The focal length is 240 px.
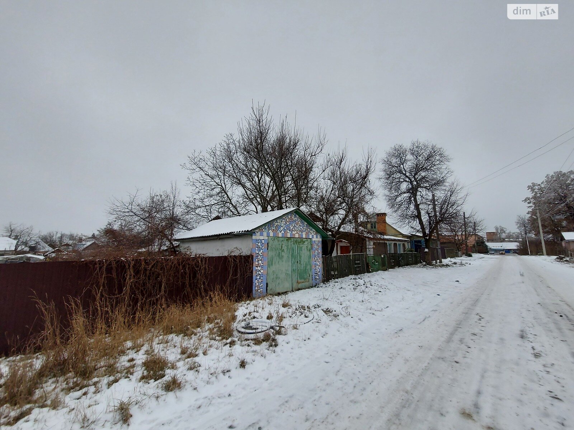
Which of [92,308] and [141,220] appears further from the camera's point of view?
[141,220]

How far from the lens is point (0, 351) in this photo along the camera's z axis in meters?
4.53

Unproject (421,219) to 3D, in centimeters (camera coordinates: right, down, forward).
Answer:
(1352, 42, 2388)

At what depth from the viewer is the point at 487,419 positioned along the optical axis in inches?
100

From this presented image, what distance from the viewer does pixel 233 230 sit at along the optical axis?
995cm

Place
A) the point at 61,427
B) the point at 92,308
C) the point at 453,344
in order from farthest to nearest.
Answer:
the point at 92,308 > the point at 453,344 > the point at 61,427

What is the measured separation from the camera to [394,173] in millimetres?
25141

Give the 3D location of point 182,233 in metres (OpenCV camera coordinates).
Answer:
(-6.54, 1.18, 14.84)

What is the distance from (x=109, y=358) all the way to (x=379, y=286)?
406 inches

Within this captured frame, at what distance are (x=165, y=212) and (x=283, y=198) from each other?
8450 mm

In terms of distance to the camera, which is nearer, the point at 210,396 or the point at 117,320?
the point at 210,396

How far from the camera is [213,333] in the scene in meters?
5.07

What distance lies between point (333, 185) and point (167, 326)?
49.0 feet

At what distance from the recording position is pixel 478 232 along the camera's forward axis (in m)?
54.8

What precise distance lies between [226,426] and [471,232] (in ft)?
201

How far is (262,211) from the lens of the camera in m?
18.8

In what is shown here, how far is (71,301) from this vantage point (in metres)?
5.15

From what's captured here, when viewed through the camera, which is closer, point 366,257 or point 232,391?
point 232,391

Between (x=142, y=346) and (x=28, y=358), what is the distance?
5.28ft

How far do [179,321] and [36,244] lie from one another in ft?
226

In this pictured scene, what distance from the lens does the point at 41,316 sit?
4.82 metres

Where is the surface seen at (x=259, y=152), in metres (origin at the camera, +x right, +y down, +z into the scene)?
(-2.02, -4.56, 17.27)

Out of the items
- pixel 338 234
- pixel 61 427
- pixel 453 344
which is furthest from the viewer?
pixel 338 234
